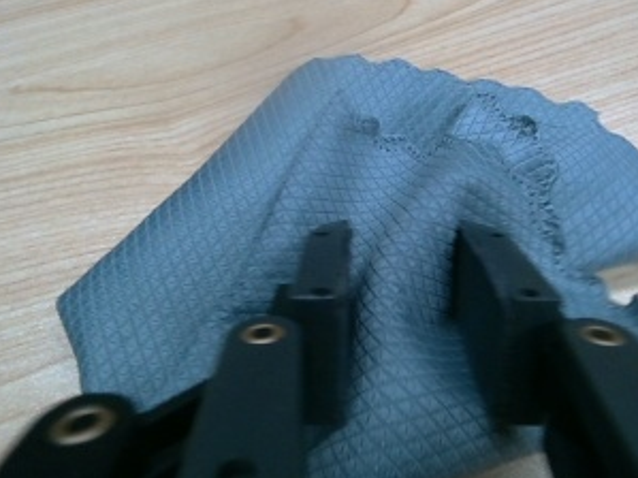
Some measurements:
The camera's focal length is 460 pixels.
Prompt: What's the depth to the surface at x=442, y=214 (cm)?
Response: 9.5cm

Prompt: Report the depth value at the surface at x=359, y=340. (in cm)
Response: 8.4cm

Prompt: How much distance separates the camera from the surface at x=1, y=75 (cm)?
Response: 16.5cm

Prompt: How far back from the lens is the surface at x=265, y=359 (cm)?
Response: 6.4cm

Prompt: Figure out the depth difference between the surface at x=146, y=90 and the closer surface at x=248, y=163
(in cm)
Response: 4.8cm

Prompt: How far is the surface at x=1, y=75 from the surface at x=248, y=163 (cm)?
Response: 11.4cm

Prompt: i need the depth for the surface at x=297, y=276
(in cm)
Response: 7.8cm

Prompt: So how far is the surface at x=442, y=214 from the surface at x=146, y=90 (cm)?
Response: 11.2cm

